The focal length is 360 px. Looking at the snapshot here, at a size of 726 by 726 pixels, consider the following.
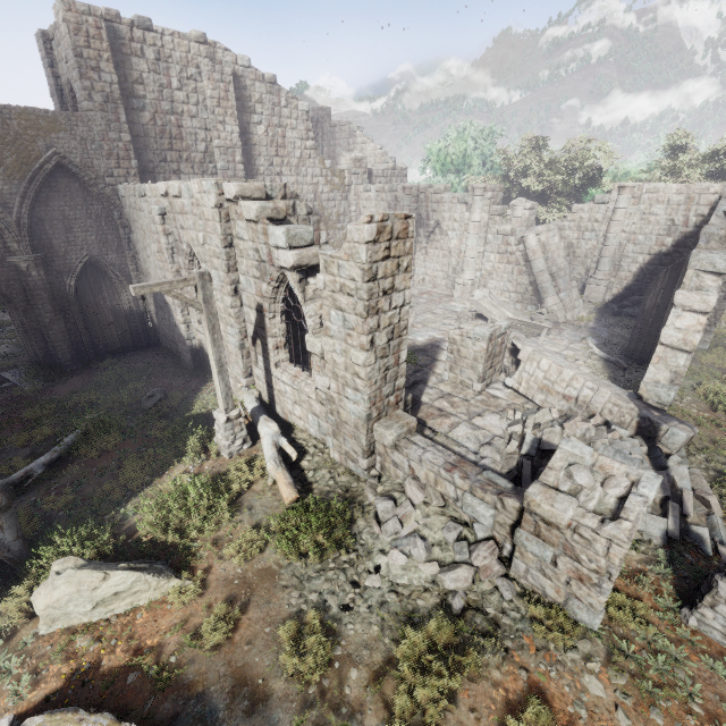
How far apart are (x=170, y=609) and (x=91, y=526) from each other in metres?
3.12

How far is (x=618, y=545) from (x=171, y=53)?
2250cm

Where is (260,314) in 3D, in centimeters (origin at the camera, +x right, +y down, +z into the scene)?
(-288, -135, 1018)

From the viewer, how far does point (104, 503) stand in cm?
824

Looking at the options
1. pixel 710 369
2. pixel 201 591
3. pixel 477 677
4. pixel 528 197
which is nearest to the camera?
pixel 477 677

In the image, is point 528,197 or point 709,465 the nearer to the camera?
point 709,465

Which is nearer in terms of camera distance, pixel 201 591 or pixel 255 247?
pixel 201 591

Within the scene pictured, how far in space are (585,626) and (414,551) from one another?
268 centimetres

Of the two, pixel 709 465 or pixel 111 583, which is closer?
pixel 111 583

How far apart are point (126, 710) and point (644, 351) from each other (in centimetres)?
1652

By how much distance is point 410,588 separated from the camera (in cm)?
604

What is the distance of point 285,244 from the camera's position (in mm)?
8281

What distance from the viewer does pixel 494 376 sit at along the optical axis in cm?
1186

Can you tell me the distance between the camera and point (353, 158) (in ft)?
78.1

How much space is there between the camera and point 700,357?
1336 centimetres

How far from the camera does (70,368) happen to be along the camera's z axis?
52.7 ft

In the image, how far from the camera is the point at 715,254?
841cm

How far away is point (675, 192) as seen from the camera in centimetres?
1738

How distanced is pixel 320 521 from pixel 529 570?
12.1ft

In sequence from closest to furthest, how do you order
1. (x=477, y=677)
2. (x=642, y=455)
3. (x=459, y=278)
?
(x=477, y=677), (x=642, y=455), (x=459, y=278)

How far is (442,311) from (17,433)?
1750cm

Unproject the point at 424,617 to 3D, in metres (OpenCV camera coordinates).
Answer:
(0.96, 3.94, 5.61)

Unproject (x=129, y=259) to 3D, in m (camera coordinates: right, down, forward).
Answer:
(-10.80, -4.81, 16.81)
